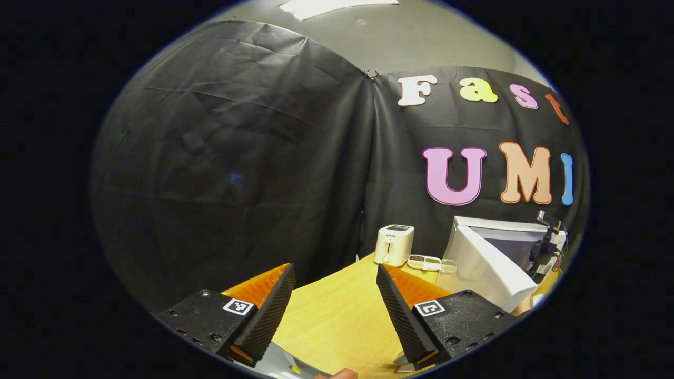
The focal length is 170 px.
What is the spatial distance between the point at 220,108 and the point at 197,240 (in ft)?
1.560

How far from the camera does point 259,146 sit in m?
0.495

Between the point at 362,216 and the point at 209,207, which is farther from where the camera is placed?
the point at 362,216

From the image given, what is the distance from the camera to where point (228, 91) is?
384mm

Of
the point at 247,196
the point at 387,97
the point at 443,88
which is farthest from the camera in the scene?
the point at 387,97

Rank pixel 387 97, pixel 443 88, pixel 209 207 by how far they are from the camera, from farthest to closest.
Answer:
pixel 387 97 > pixel 443 88 > pixel 209 207

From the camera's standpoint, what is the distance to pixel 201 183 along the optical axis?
375mm

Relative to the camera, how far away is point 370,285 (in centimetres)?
43.0

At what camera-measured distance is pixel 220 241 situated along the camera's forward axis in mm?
414

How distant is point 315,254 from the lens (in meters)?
0.663

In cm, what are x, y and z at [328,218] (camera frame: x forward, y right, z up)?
(71.8, -3.0, -12.4)

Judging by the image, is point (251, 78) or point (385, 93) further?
point (385, 93)

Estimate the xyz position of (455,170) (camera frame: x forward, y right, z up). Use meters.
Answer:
(0.622, 0.546, 0.114)

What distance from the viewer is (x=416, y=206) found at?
0.749 metres

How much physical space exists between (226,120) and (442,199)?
921 millimetres

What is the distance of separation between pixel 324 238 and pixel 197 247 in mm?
506

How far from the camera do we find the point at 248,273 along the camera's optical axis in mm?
466

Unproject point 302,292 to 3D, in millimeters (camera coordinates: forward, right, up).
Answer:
(365, -88, -300)

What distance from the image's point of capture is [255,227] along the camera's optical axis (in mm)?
496

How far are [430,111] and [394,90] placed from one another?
356 mm

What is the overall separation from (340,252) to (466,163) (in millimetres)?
771

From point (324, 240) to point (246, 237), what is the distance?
0.338 m
